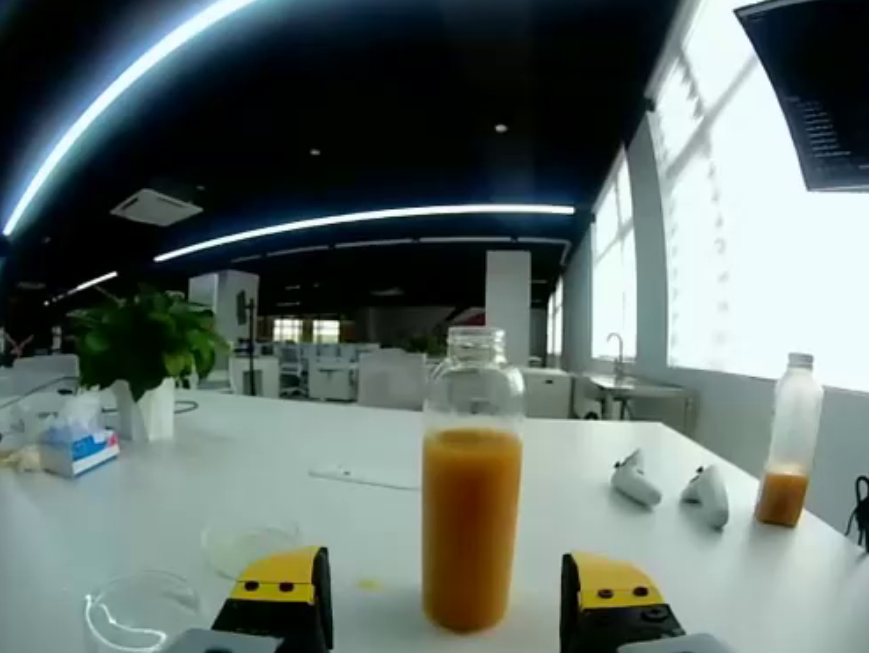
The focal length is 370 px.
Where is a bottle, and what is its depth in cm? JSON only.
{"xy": [472, 407], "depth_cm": 22.3}
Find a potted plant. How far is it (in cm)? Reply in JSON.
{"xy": [148, 340], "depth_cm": 50.5}
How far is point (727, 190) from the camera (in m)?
1.146
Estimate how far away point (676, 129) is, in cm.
150.0
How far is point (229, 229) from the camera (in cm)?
402.1
